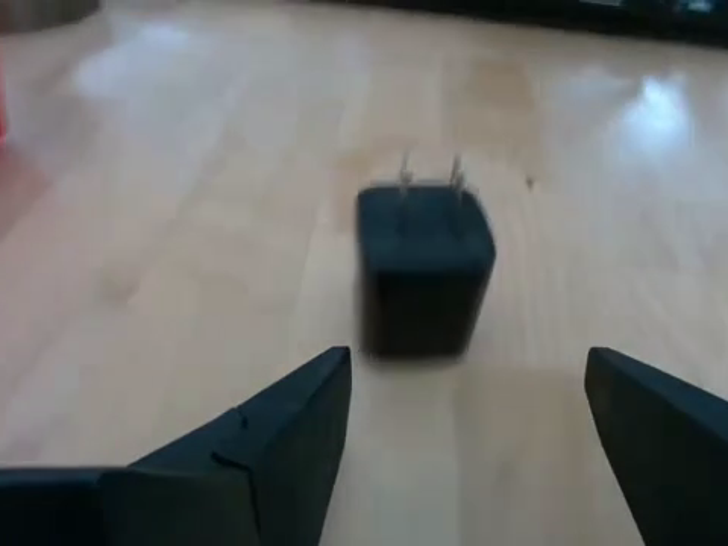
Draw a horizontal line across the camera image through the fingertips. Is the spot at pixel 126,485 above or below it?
below

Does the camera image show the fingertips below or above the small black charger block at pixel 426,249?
below

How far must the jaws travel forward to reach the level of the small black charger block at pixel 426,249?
0.7 cm

